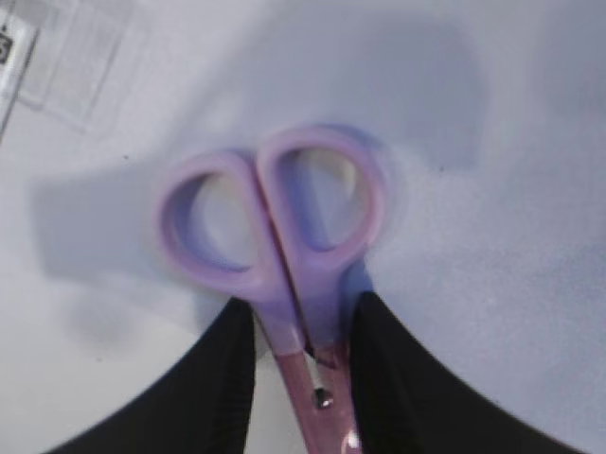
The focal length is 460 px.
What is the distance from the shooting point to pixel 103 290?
114 mm

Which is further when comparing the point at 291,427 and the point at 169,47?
the point at 291,427

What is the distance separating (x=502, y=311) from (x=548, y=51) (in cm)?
6.3

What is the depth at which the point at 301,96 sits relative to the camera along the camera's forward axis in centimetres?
9.7

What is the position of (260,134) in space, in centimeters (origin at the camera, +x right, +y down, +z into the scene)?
(-0.9, -1.6, 10.0)

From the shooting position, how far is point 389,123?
99 mm

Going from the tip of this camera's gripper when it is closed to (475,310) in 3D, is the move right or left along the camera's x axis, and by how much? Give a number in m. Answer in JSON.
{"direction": "right", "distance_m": 0.045}

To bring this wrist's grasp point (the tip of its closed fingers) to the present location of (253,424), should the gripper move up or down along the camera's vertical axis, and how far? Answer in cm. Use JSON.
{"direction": "down", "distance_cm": 3.5}

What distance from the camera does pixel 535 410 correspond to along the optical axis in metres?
0.132

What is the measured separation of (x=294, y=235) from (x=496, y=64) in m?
0.055

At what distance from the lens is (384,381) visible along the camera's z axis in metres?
0.083

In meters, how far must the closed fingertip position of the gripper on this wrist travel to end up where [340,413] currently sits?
0.031

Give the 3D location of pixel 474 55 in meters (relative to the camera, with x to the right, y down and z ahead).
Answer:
(0.034, -0.031, 0.095)

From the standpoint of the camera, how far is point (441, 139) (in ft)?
0.331

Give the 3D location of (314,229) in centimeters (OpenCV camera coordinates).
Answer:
(0.2, 0.5, 10.8)

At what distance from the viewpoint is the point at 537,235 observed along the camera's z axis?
0.111m

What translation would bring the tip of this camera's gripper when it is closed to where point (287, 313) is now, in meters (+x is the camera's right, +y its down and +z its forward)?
(-0.003, 0.000, -0.009)

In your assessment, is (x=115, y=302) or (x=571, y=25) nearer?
(x=571, y=25)

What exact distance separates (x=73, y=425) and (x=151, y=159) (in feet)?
0.273

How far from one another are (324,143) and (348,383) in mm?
63

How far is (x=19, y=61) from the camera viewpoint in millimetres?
86

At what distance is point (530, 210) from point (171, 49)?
86 millimetres

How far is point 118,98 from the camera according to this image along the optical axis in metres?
0.097

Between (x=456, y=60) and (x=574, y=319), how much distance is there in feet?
0.244
